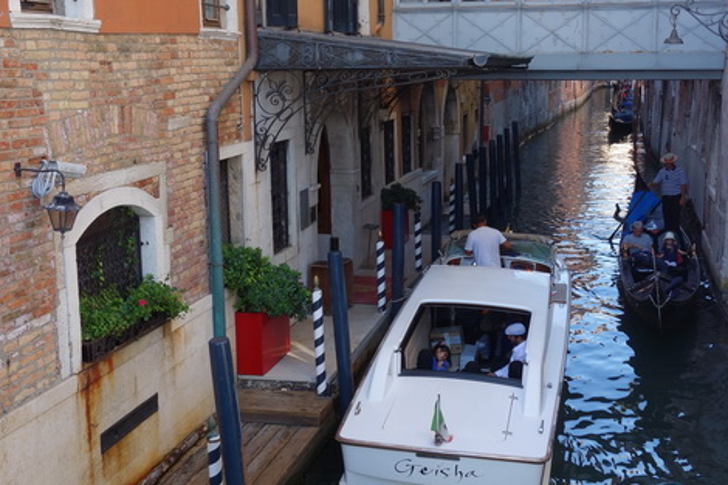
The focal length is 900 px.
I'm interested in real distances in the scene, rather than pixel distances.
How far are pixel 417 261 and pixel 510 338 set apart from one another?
15.7 ft

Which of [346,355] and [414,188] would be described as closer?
[346,355]

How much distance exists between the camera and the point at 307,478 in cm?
740

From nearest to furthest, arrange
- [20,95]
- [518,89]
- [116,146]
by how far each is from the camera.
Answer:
[20,95], [116,146], [518,89]

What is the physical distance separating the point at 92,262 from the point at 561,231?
12607 millimetres

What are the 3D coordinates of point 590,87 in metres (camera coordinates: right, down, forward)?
(14.82, -10.12, 58.42)

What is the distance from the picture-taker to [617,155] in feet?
95.1

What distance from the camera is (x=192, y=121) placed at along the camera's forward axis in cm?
721

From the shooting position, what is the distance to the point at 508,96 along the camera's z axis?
90.6ft

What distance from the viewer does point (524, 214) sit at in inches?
765

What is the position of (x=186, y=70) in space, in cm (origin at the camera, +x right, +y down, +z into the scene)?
(-139, -135, 705)

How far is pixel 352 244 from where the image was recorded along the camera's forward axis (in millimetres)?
12106

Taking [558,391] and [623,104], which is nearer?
[558,391]

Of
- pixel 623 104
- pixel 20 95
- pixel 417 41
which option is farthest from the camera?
pixel 623 104

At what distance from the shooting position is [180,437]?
23.7 ft

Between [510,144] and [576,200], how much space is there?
6.55 feet

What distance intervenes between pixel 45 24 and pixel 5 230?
4.02 ft

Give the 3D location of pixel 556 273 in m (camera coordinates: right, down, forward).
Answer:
(2.17, 0.35, 10.14)

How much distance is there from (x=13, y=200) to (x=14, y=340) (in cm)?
80

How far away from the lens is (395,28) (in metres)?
13.5

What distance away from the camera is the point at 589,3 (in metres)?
12.5

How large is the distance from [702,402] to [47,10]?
714 cm

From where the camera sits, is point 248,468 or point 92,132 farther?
point 248,468
